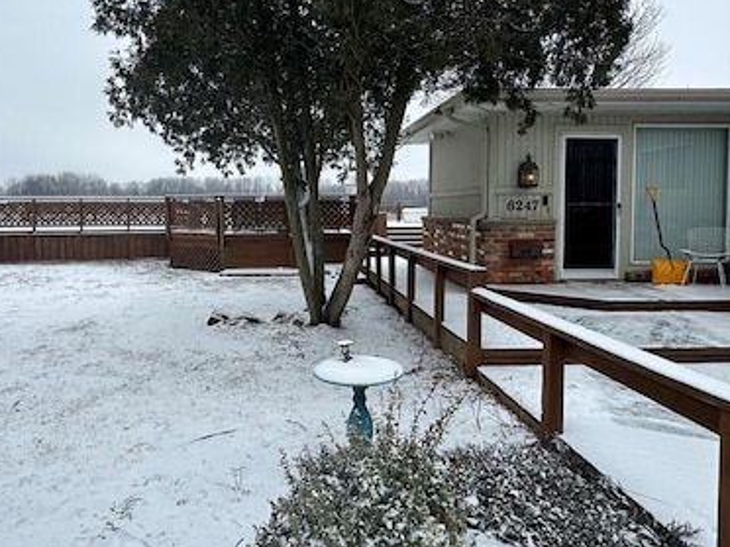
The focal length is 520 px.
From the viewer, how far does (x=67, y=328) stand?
19.2 ft

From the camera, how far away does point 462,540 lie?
2171 mm

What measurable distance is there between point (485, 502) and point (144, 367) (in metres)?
3.26

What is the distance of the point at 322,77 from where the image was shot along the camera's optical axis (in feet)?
15.5

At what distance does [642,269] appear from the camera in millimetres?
7757

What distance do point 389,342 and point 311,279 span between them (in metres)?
1.23

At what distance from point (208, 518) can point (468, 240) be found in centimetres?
579

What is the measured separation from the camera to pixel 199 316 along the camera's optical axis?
649 cm

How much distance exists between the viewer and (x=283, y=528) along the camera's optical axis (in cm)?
212

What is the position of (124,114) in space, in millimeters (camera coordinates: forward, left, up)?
(8715, 4292, 2832)

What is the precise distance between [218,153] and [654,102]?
7939 mm

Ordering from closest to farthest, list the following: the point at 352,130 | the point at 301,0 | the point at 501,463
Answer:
the point at 501,463 < the point at 301,0 < the point at 352,130

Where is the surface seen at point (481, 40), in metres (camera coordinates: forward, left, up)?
(4.09, -0.91, 1.86)

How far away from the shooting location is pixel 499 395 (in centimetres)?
396

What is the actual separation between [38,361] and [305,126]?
3499 mm

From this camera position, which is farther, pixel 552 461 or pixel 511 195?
pixel 511 195

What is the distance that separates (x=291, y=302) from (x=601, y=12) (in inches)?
196

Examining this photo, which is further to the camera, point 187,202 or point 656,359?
point 187,202

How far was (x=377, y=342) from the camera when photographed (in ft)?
18.1

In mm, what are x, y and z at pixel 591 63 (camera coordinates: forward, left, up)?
(5167, -2185, 2066)

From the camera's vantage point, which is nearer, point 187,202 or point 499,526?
point 499,526

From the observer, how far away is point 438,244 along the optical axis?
367 inches

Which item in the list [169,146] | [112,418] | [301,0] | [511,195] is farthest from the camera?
[169,146]
